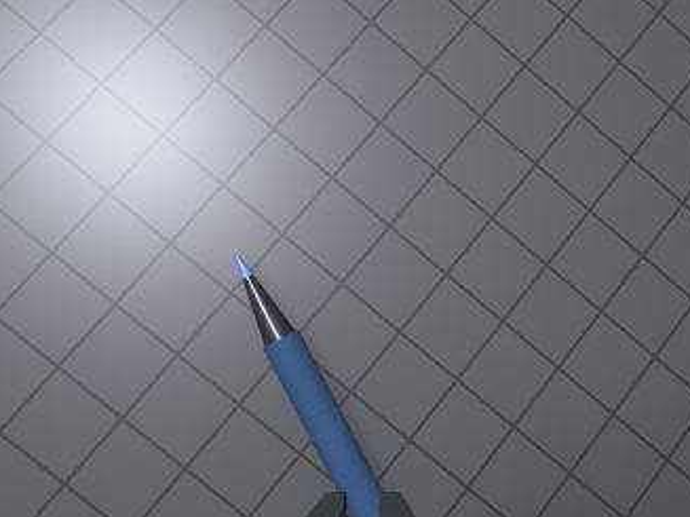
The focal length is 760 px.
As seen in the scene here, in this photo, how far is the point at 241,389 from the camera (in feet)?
1.002

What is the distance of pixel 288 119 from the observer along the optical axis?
1.032 ft

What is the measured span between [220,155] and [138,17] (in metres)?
0.065

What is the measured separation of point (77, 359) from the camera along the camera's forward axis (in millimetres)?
304

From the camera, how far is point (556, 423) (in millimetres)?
310

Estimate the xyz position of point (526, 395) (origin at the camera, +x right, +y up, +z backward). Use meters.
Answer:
(0.076, -0.057, -0.310)

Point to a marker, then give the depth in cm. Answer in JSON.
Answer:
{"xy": [317, 410], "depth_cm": 29.1}

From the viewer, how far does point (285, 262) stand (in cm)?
31.0

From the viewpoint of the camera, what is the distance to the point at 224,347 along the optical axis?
306 millimetres

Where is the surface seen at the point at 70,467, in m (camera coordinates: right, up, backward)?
(-0.102, -0.078, -0.300)

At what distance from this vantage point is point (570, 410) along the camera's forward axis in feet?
1.019

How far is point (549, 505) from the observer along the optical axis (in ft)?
1.008
